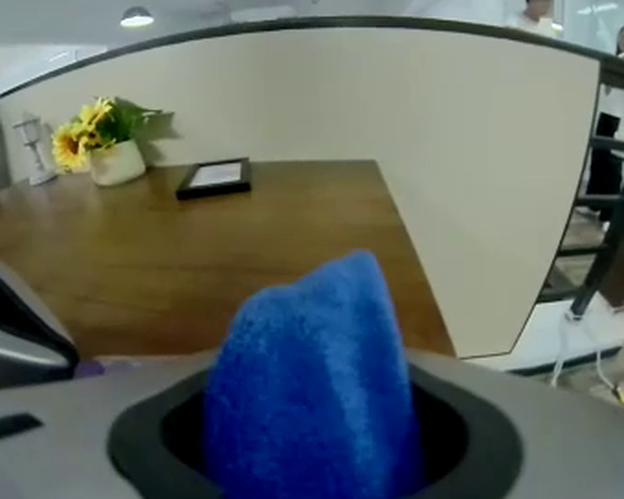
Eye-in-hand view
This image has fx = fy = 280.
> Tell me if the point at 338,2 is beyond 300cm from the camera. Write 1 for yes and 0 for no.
1
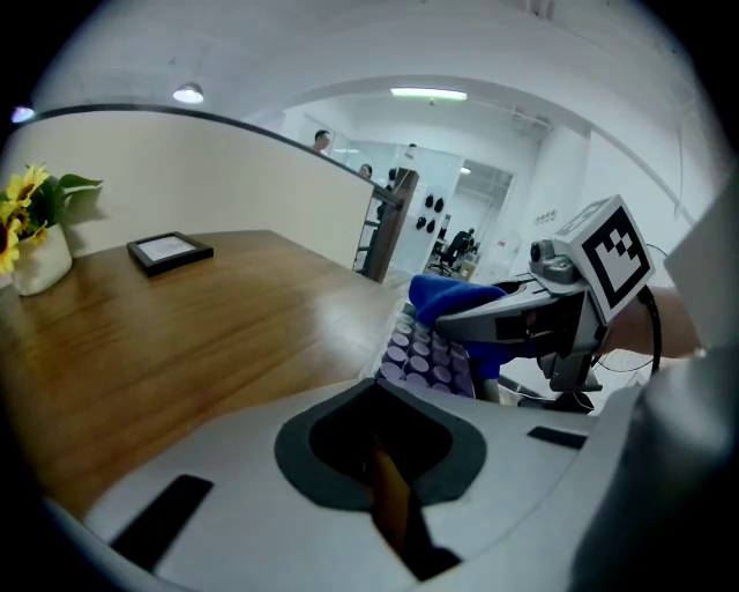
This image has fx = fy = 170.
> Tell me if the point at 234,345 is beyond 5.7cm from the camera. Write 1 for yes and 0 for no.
1
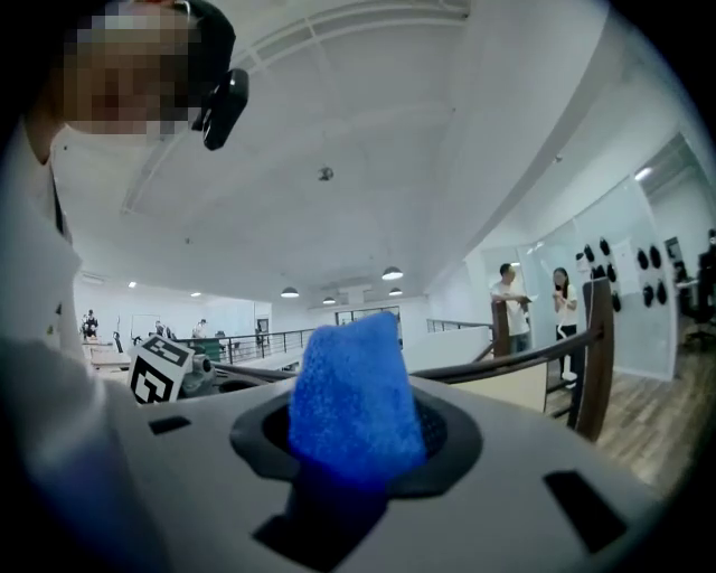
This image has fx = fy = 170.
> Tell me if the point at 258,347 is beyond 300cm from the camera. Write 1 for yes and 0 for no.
1
